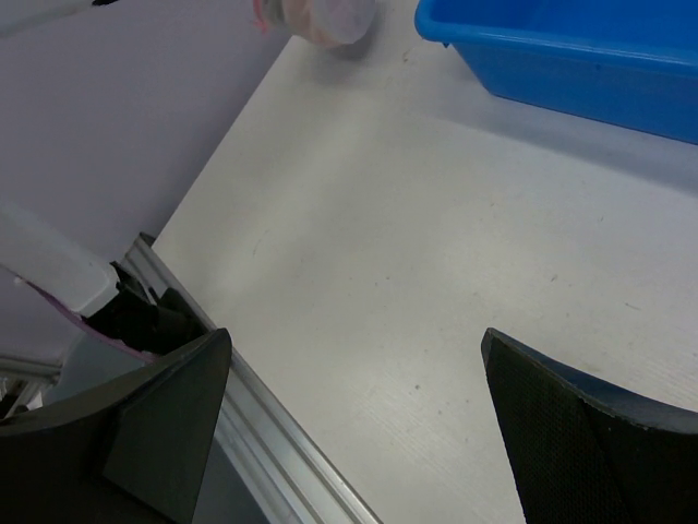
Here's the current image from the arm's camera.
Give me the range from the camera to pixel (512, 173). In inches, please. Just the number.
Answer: 17.1
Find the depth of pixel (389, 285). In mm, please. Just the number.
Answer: 468
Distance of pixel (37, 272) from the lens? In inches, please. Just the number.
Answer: 17.3
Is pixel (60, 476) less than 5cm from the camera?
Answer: No.
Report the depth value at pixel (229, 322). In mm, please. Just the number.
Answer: 593
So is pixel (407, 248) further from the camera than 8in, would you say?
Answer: Yes.
